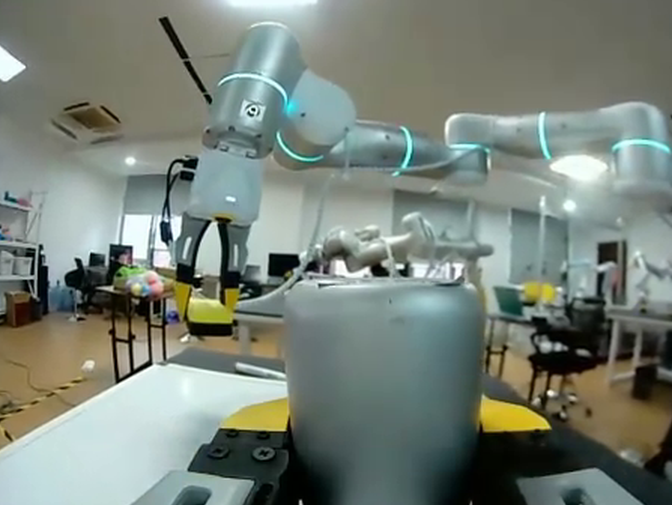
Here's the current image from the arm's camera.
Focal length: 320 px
Prompt: Need the farther of the spot at (381, 483) and the spot at (597, 310) from the camera. Tell me briefly.
Response: The spot at (597, 310) is the more distant one.

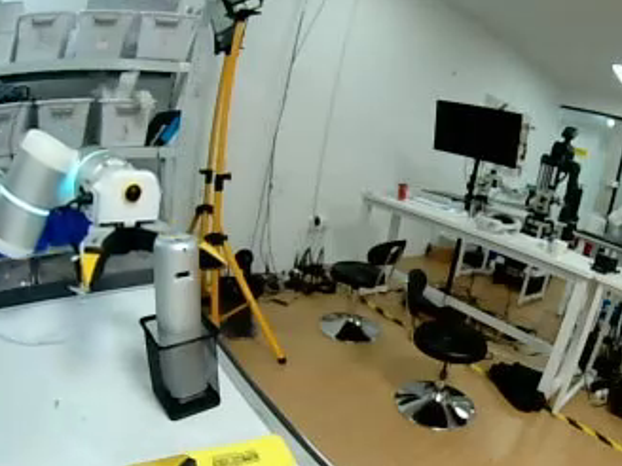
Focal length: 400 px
Prompt: Need the farther of the spot at (478, 35) and the probe at pixel (177, 304) from the camera. Tell me briefly.
Response: The spot at (478, 35) is the more distant one.

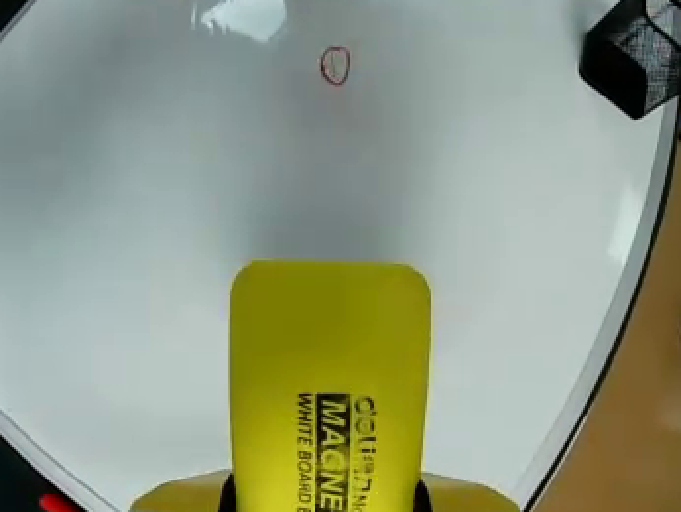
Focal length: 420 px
Prompt: Need the farther of the eraser at pixel (331, 428) and the spot at (668, 264) from the camera. Tell me briefly.
Response: The spot at (668, 264) is the more distant one.

